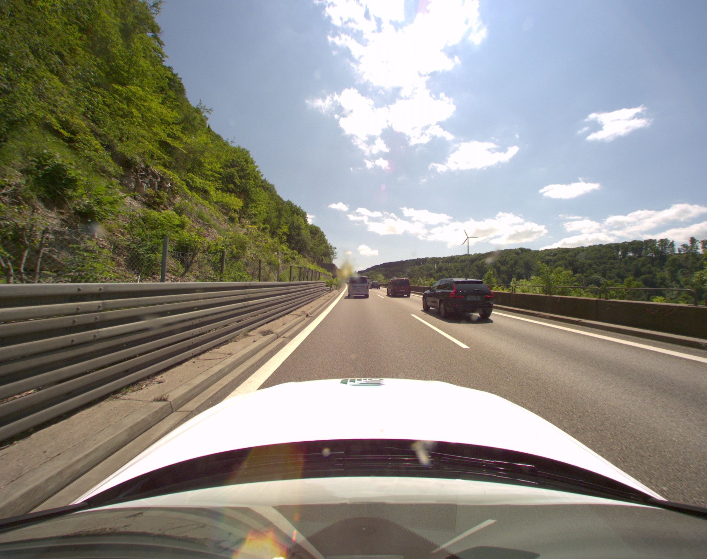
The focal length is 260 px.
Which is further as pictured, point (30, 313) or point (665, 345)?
point (665, 345)

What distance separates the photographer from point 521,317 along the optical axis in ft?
34.4

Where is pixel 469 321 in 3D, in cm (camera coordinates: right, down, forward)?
(406, 157, 970)

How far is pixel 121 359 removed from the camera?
10.7ft

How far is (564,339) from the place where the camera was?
665 cm

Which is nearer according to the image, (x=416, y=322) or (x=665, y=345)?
(x=665, y=345)

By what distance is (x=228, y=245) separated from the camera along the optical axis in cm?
1354

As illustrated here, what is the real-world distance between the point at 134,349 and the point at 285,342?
11.1 feet

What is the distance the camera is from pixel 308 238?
217 feet

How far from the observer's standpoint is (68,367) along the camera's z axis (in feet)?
8.81

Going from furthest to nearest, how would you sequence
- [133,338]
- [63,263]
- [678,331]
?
[678,331] → [63,263] → [133,338]

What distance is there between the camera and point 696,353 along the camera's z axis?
528cm

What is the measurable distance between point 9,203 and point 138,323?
371 cm

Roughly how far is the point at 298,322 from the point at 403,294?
52.9ft

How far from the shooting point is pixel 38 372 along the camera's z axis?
2483 mm

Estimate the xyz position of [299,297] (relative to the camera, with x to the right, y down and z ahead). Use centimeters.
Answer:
(-303, 98, 1358)

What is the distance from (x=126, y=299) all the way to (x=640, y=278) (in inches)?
1161

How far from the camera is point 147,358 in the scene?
11.9 feet

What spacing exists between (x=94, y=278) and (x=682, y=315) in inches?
516

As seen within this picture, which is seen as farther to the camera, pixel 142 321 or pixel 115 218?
pixel 115 218

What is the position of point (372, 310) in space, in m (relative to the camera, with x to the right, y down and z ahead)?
(0.73, 1.64, 13.51)

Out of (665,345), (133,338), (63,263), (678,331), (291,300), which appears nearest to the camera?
(133,338)

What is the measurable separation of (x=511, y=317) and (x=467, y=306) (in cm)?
262
